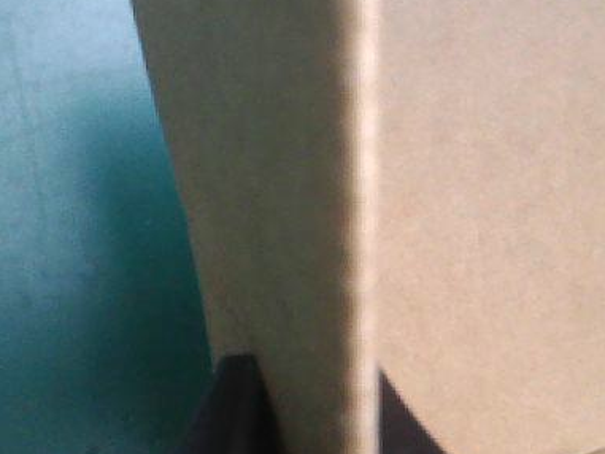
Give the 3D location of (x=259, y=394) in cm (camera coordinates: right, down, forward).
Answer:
(-0.6, 2.2, 10.3)

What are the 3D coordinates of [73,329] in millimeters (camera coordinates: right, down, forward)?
(-65, 29, 224)

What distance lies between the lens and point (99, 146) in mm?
231

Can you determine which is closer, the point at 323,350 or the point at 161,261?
the point at 323,350

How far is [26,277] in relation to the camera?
0.724 ft

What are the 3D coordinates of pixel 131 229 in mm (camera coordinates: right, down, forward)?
(-51, 1, 232)

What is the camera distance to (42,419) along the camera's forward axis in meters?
0.219

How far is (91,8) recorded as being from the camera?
23.3cm

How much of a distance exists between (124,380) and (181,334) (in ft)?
0.068

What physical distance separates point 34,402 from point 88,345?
0.021 m

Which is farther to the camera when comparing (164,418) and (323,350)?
(164,418)

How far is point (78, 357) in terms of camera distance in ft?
0.734

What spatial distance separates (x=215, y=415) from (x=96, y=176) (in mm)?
147

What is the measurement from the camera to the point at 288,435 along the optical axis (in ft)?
0.317

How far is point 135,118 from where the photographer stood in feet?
0.771

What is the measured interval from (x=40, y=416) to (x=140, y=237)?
57 mm

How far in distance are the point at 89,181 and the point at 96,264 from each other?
0.95 inches

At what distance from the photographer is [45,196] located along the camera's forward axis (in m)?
0.224

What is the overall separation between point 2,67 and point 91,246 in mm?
57

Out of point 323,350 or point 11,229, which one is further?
point 11,229

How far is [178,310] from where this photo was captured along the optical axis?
234 millimetres
